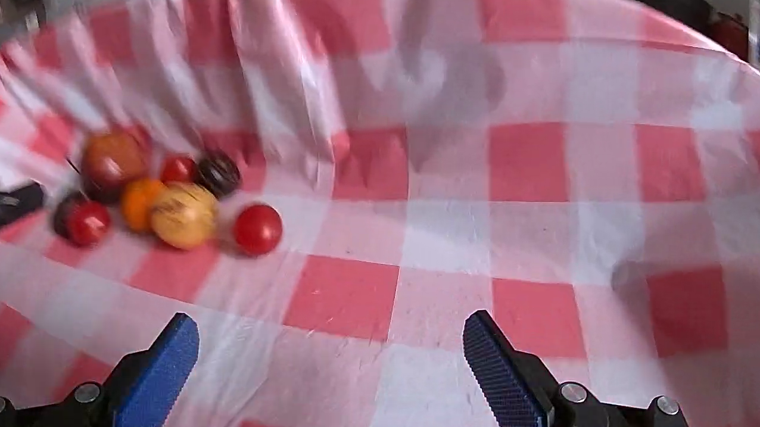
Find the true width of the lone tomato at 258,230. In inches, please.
Looks like 1.3 in.

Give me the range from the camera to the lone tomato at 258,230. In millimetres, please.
I'd estimate 215 mm.

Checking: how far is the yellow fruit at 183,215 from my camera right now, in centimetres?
21.2 cm from the camera.

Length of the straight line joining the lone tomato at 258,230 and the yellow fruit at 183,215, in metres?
That's roughly 0.048 m.

